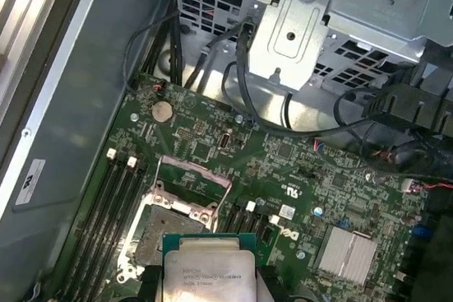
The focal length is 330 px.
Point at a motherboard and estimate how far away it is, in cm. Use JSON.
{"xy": [187, 166], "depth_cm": 31.1}
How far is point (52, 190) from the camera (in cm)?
24.0
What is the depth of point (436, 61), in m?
0.234
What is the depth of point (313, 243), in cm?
30.6
